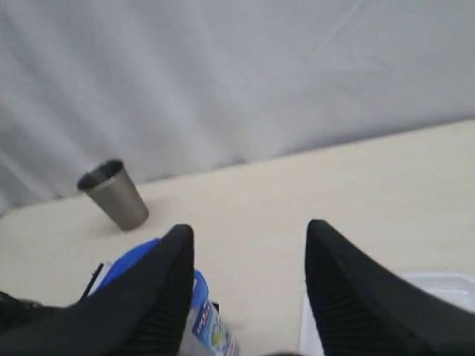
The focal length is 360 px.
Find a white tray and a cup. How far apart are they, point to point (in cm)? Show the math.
White tray: pixel (454, 288), depth ≈ 40.2 cm
Cup: pixel (107, 185), depth ≈ 59.6 cm
Difference in the image plane ≈ 45.7 cm
Depth difference = 59.6 - 40.2 = 19.4 cm
Straight-line distance = sqrt(difference in the image plane^2 + depth difference^2) = sqrt(45.7^2 + 19.4^2) = 49.6 cm
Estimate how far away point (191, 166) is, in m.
0.781
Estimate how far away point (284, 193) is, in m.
0.613
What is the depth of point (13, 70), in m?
0.674
